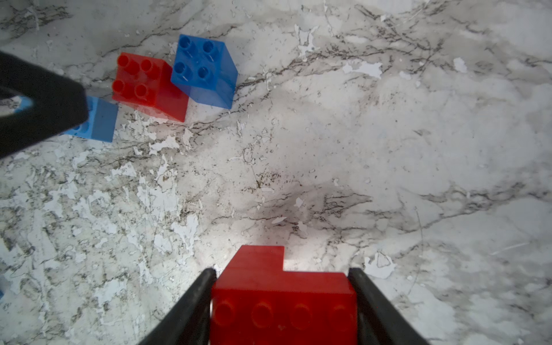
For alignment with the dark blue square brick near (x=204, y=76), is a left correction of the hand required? yep
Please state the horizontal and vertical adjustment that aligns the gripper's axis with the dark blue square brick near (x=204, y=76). 51 mm to the left, then 83 mm up
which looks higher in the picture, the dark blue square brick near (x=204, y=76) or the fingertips the dark blue square brick near (x=204, y=76)
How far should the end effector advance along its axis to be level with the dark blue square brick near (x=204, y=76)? 82 mm
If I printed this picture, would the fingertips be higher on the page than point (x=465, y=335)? yep
